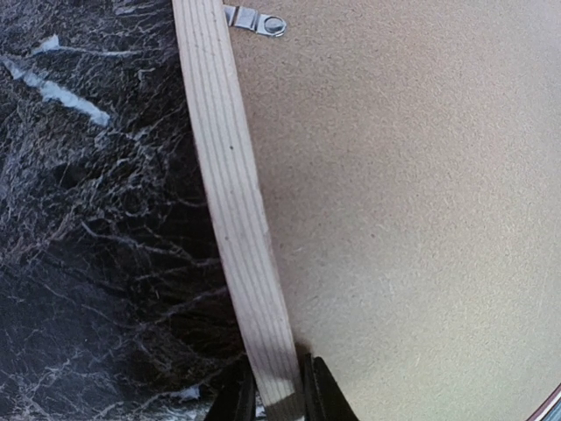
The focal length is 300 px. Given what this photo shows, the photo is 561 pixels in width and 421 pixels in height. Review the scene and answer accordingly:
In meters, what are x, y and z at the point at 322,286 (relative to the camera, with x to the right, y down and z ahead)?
(0.017, 0.025, 0.098)

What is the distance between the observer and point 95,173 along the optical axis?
8.4 centimetres

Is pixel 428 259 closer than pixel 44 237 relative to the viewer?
No

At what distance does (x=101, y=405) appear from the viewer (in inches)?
3.50

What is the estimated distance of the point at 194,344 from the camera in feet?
0.315

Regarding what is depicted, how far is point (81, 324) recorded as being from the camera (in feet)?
0.282

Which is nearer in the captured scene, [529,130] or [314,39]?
[314,39]

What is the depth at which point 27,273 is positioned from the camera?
0.080m

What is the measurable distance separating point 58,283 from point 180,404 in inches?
2.52

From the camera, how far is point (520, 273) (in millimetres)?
124

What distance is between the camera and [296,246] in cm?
9.5

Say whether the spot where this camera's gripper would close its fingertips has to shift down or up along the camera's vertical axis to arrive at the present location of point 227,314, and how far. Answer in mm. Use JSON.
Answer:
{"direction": "up", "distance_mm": 19}

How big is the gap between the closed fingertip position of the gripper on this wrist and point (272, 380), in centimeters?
0.5

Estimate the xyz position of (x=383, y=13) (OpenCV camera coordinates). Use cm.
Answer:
(4.4, -7.8, 9.5)

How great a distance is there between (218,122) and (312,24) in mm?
50

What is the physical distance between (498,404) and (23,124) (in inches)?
11.40

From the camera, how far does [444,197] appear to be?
0.106m

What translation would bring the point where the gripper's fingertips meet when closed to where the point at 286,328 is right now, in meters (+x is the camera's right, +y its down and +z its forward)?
(0.002, -0.018, -0.003)

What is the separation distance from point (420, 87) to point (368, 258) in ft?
0.226

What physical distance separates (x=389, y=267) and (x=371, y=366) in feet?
0.137

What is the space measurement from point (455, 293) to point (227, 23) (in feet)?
0.456

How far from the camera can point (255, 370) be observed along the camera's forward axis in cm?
8.8

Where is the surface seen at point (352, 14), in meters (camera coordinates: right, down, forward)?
(0.030, -0.073, 0.093)

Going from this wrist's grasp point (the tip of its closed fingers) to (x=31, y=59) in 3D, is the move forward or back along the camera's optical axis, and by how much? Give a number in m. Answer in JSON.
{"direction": "back", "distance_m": 0.019}

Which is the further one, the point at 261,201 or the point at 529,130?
the point at 529,130
